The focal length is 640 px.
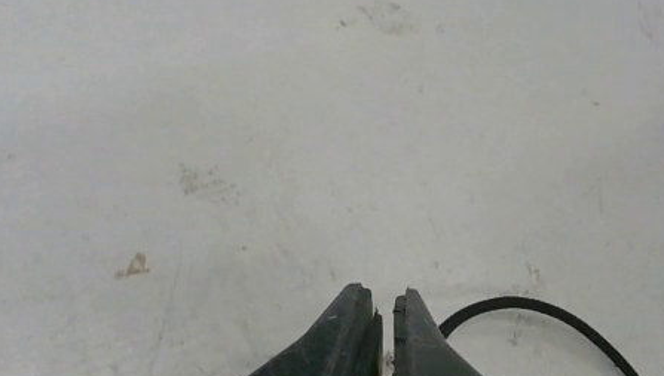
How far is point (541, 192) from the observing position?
28.9cm

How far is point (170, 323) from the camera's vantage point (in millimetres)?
213

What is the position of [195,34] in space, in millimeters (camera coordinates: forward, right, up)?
(261, -52, 59)

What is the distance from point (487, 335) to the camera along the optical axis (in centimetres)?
24.9

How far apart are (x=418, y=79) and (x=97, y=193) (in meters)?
0.144

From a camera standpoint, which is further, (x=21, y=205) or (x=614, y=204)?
(x=614, y=204)

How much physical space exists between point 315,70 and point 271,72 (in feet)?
0.064

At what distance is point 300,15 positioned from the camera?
28.3 cm

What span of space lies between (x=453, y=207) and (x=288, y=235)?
7.4cm

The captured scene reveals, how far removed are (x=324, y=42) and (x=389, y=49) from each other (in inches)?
1.22

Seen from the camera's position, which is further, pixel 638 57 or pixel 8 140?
pixel 638 57

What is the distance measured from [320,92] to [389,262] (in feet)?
0.250

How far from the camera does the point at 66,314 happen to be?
20.5 cm

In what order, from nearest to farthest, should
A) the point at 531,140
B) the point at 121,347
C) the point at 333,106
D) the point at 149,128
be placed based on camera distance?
the point at 121,347, the point at 149,128, the point at 333,106, the point at 531,140

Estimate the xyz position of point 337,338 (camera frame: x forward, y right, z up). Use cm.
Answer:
(10.7, 0.1, -2.5)

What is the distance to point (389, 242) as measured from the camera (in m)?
0.252

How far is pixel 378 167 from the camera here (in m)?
0.264

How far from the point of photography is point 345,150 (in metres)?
0.263

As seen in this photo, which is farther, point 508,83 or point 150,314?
point 508,83

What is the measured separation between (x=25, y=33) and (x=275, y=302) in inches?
5.02

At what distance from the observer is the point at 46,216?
8.46 inches

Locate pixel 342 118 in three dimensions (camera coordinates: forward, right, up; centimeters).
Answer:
(26.9, 0.5, 2.9)

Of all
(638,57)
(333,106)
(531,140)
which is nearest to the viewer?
(333,106)
